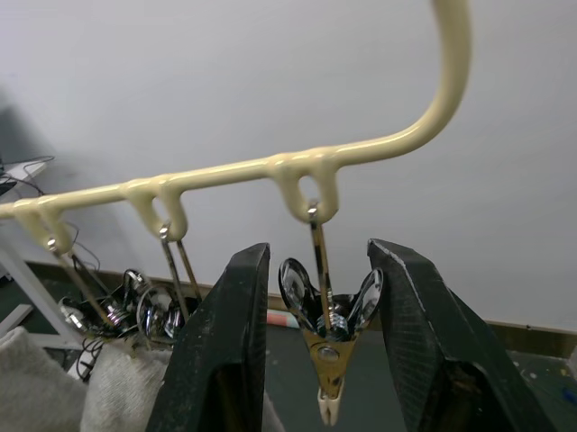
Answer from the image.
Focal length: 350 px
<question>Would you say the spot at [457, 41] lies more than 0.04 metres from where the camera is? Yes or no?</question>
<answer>Yes</answer>
